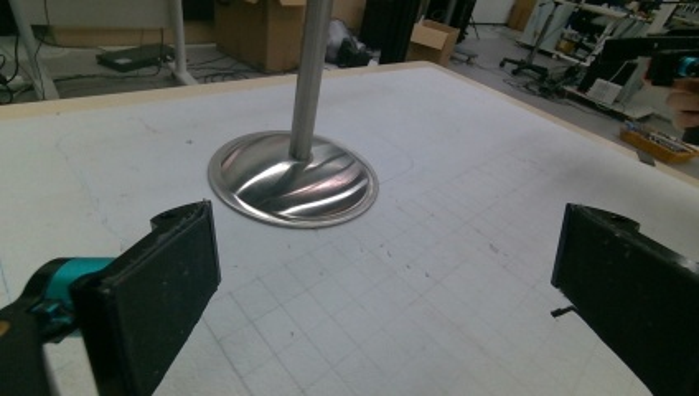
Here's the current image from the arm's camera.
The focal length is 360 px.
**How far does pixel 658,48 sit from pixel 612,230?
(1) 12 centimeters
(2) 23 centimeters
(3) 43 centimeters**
3

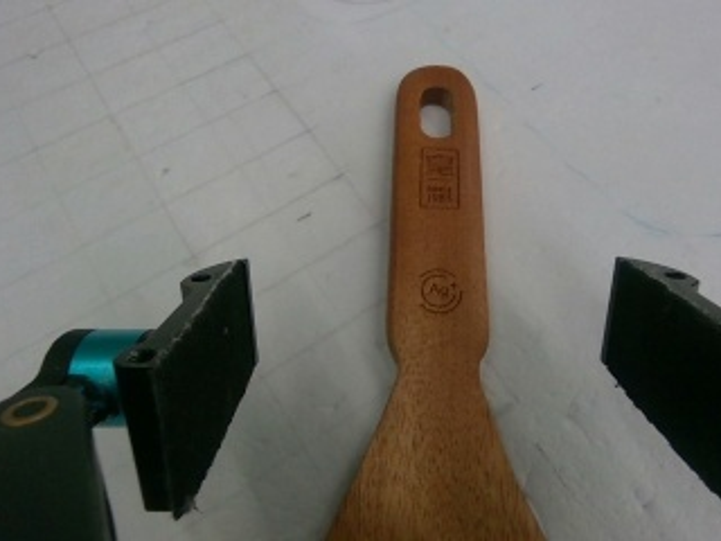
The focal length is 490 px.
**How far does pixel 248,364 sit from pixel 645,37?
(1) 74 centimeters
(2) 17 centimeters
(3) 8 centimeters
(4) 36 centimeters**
2

